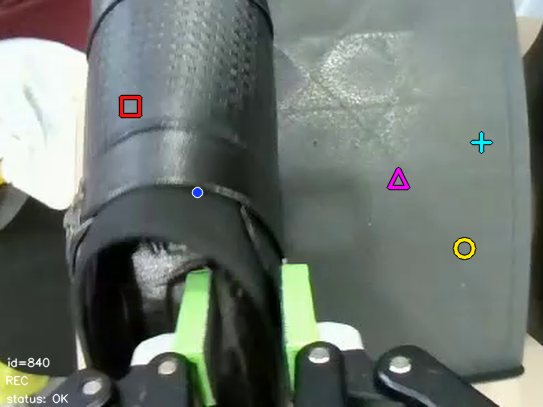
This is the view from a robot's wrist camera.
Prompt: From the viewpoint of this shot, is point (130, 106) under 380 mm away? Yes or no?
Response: yes

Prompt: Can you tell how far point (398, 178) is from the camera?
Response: around 226 mm

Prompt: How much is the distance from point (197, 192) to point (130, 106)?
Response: around 48 mm

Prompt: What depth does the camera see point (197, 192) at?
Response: around 128 mm

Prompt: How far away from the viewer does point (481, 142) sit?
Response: around 222 mm

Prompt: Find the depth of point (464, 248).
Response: around 228 mm

